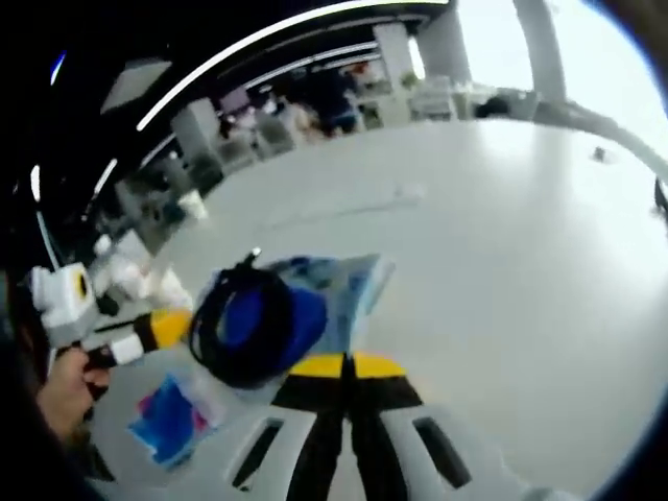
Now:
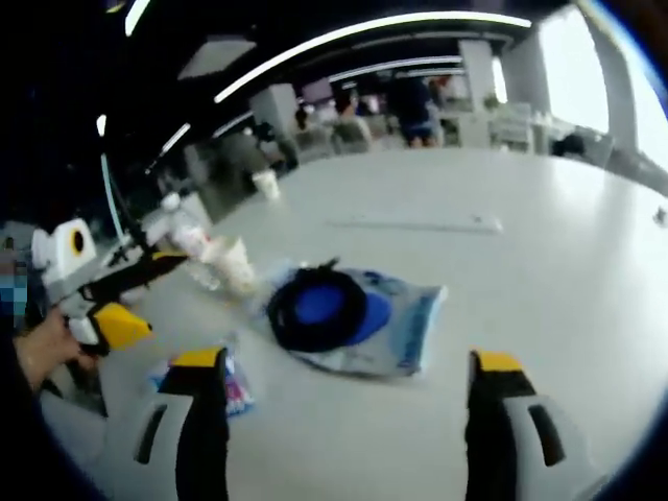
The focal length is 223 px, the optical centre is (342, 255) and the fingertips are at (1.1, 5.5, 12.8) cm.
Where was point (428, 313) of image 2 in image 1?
[360, 298]
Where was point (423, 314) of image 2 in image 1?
[355, 301]
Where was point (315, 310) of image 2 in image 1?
[239, 327]
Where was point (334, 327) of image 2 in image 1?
[261, 343]
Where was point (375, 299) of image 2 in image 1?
[304, 296]
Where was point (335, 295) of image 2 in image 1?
[254, 303]
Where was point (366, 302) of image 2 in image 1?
[294, 303]
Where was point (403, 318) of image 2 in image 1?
[337, 310]
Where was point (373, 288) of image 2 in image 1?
[300, 281]
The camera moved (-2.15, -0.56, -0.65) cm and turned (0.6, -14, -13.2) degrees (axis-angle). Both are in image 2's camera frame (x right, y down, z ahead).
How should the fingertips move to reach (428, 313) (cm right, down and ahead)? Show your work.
Same point in image 1: (360, 298)
Lens distortion: too large to triangulate
Depth ≈ 18.3 cm
Right of the camera ≈ 7.6 cm
Down from the camera ≈ 5.2 cm
Offset = (right, down, depth) - fingertips = (7.6, 5.2, 18.3) - (1.1, 5.5, 12.8) = (6.5, -0.3, 5.5) cm
Would the fingertips close on that exact spot? no
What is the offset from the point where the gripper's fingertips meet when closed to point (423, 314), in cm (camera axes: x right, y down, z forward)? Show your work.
Same point in image 1: (355, 301)
Lens distortion: too large to triangulate
Depth ≈ 19.0 cm
Right of the camera ≈ 7.4 cm
Down from the camera ≈ 5.5 cm
Offset = (right, down, depth) - fingertips = (7.4, 5.5, 19.0) - (1.1, 5.5, 12.8) = (6.3, 0.0, 6.2) cm
Would the fingertips close on that exact spot? no
